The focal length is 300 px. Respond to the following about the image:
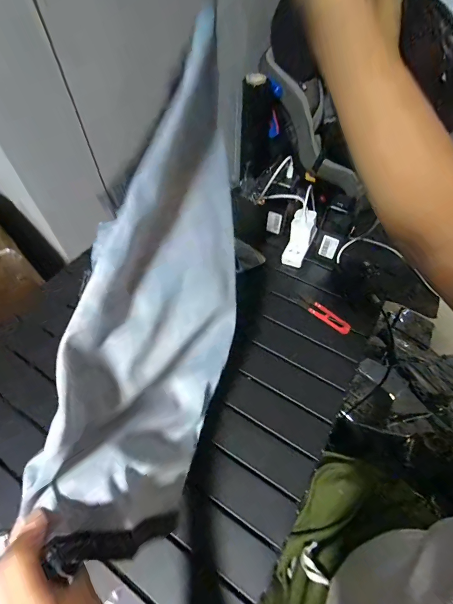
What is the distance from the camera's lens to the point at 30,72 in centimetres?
58.6

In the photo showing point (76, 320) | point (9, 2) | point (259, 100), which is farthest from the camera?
point (259, 100)

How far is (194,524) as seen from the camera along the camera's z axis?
0.380m

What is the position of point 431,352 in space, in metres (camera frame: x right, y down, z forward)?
(0.628, 0.156, 0.919)

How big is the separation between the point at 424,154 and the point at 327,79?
10.1 cm

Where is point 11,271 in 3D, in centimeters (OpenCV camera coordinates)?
(-45.5, -6.4, 64.9)

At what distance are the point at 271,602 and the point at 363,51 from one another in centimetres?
60.1

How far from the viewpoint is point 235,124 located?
1.170 meters

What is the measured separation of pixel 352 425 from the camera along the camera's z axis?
74.4 cm

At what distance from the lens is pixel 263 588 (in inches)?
13.62

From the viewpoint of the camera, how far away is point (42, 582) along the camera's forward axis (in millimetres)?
170

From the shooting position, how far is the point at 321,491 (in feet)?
1.532

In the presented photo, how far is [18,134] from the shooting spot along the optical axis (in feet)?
2.000

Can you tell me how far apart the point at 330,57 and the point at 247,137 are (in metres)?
1.069

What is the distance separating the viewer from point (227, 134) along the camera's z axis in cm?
119.8

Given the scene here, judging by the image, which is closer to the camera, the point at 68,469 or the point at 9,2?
the point at 68,469

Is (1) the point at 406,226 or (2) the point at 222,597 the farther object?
(2) the point at 222,597

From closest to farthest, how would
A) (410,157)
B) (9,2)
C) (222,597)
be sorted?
(410,157), (222,597), (9,2)

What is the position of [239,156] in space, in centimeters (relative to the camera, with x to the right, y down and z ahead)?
(5.3, -60.0, 125.6)

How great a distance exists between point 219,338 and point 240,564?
274 mm

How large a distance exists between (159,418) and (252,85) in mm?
1102

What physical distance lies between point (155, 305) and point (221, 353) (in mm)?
127
